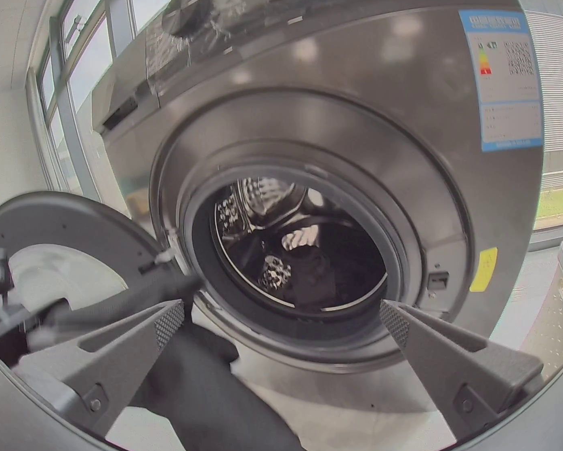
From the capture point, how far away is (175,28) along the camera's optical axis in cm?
13.8

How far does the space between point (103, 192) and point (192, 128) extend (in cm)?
232.8

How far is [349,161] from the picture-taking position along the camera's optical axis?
0.171 meters

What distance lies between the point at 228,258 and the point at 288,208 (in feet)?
0.739

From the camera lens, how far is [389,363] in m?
0.288

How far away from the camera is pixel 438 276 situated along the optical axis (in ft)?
0.639

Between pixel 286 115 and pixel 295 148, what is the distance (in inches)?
1.22

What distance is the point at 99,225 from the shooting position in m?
0.260

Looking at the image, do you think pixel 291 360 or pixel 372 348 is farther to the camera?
pixel 291 360

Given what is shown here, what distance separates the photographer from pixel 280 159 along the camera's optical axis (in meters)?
0.193

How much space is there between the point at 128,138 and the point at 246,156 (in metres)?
0.215

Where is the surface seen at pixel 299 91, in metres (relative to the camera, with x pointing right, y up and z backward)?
(0.016, 0.110, -0.152)

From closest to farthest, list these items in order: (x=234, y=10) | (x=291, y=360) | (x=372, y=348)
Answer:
(x=234, y=10)
(x=372, y=348)
(x=291, y=360)

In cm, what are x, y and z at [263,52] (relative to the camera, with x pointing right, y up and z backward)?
(-1.4, 14.5, -14.2)

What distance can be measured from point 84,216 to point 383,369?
1.747ft

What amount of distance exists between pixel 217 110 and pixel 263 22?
9.6 centimetres

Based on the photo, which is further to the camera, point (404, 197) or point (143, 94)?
point (143, 94)

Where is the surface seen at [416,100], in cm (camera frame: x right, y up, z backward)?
(10.3, 9.1, -12.4)

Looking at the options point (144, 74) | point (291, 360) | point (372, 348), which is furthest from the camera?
point (291, 360)

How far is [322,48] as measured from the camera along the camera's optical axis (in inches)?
4.98

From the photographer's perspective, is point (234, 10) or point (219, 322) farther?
point (219, 322)

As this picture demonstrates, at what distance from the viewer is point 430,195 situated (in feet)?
0.519

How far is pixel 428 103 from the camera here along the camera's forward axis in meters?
0.122
